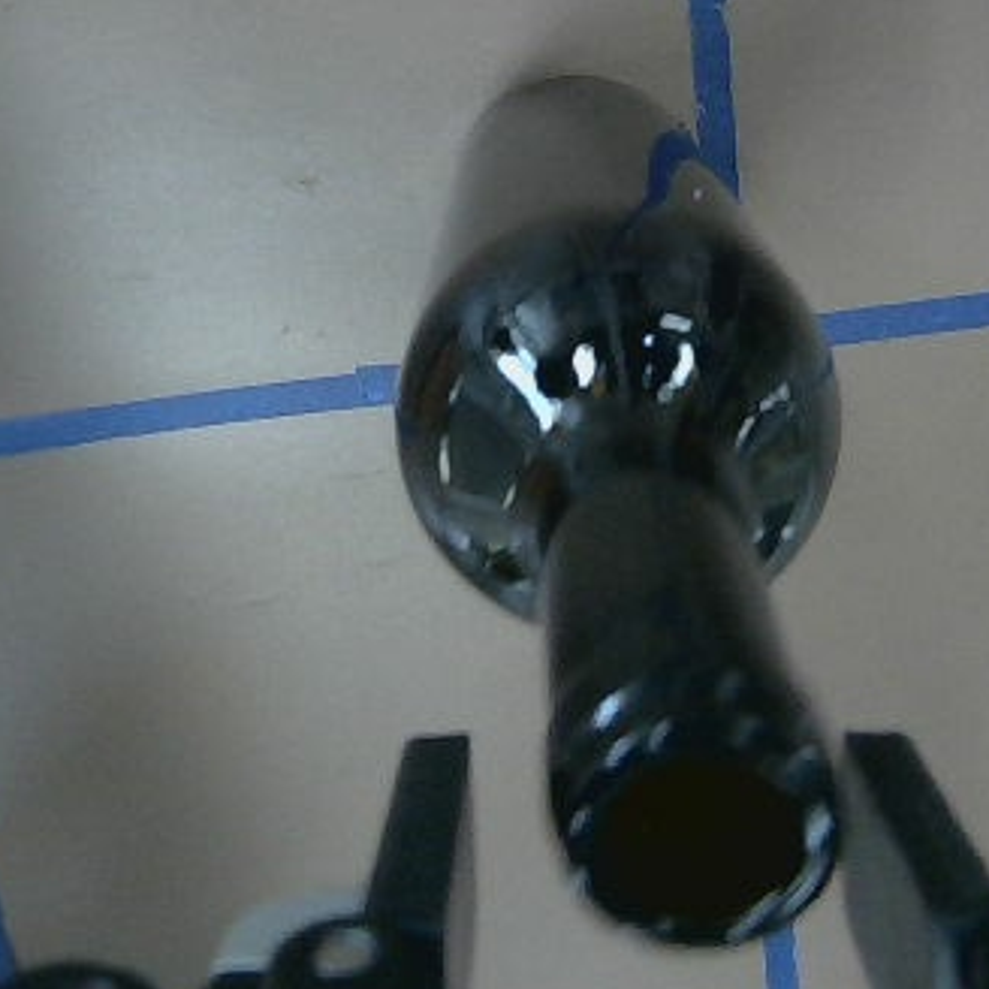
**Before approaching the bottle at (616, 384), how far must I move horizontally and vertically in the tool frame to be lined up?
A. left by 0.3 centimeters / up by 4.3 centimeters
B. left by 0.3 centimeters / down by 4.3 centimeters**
A

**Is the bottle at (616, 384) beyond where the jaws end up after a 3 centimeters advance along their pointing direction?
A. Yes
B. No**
A

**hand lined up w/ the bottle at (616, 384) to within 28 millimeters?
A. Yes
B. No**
B

